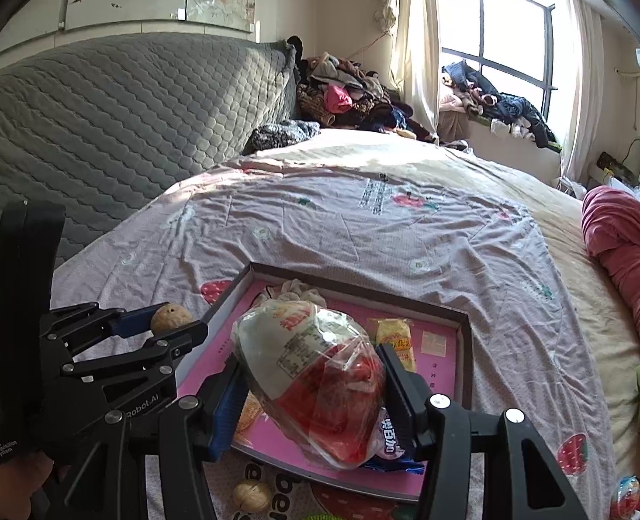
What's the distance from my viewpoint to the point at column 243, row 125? 102.1cm
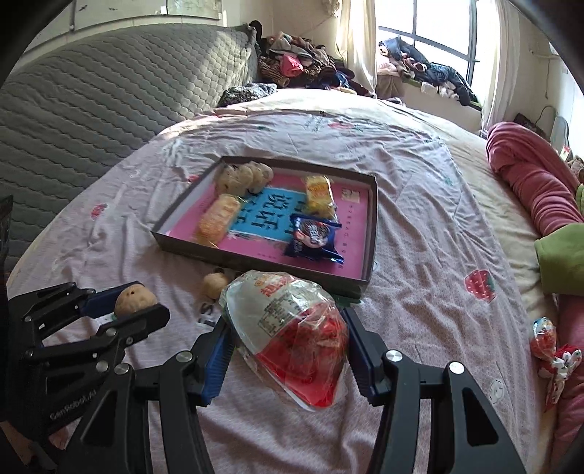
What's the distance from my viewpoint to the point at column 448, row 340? 19.3cm
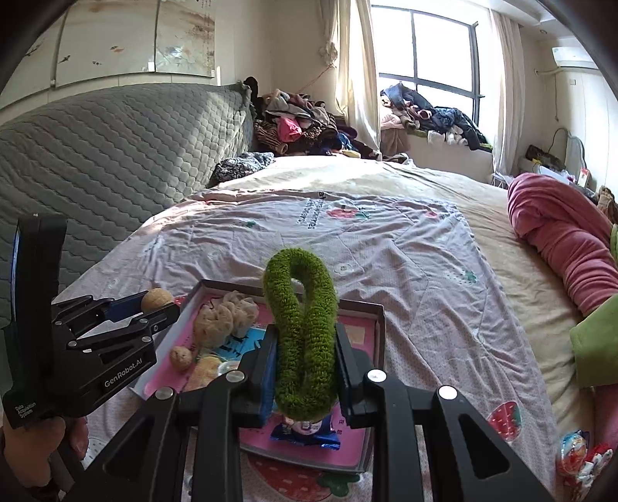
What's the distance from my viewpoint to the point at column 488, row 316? 32.0cm
